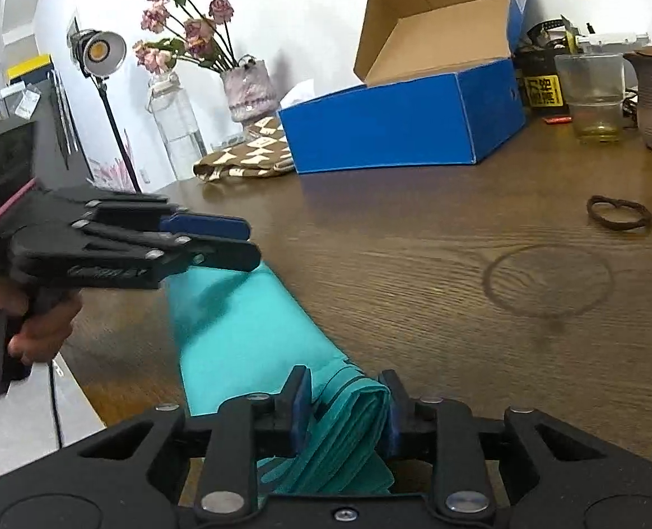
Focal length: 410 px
Prompt: How far does the camera sit from the bag at pixel [249, 337]? Tell me briefly.
Response: Looks like 18.0 cm.

Prompt: Estimate the camera's range to the checkered pouch at pixel [243, 161]. Answer in a sentence.
Response: It's 72.9 cm away.

Prompt: How far away from the viewer does the open blue shoe box at pixel [406, 119] sit? Tell me briefly.
Response: Roughly 45.6 cm from the viewpoint.

Prompt: Is the spot at [465, 266] more in the foreground than the spot at [441, 337]? Reply YES or NO.
Response: NO

Prompt: is the spot at [133, 96] closer than 400 cm to the camera
Reply YES or NO.
Response: YES

